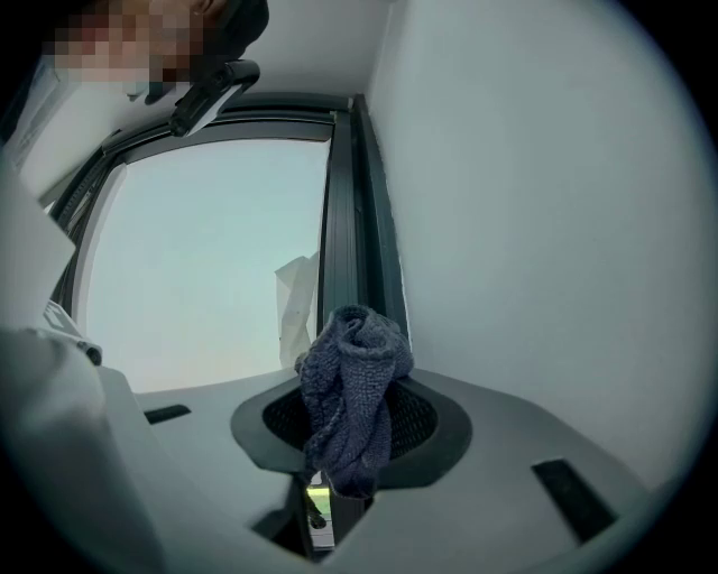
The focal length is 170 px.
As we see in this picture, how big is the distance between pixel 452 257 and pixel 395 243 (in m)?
0.06

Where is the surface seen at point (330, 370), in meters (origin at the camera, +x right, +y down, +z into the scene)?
(-0.013, 0.041, 0.073)

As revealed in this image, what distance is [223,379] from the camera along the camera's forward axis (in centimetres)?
22.6

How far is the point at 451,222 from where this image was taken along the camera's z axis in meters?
0.09

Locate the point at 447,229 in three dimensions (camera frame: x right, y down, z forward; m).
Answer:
(0.053, -0.032, 0.093)

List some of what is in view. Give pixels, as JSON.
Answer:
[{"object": "white wall", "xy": [537, 224]}, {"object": "bunched blue-grey knitted cloth", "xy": [353, 375]}]

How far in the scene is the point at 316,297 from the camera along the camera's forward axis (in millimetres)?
239

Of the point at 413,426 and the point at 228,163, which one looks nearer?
the point at 413,426

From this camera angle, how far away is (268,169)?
33.3cm

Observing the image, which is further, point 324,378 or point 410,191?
point 410,191

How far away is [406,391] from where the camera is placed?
0.07 meters

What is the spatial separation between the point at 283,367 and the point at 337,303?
16.8 centimetres

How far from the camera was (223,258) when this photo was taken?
0.27 m

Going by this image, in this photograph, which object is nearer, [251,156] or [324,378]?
[324,378]

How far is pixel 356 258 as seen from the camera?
160 mm

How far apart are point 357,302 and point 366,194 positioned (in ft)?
0.40

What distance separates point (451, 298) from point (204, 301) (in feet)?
1.22

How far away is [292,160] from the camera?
0.35 m
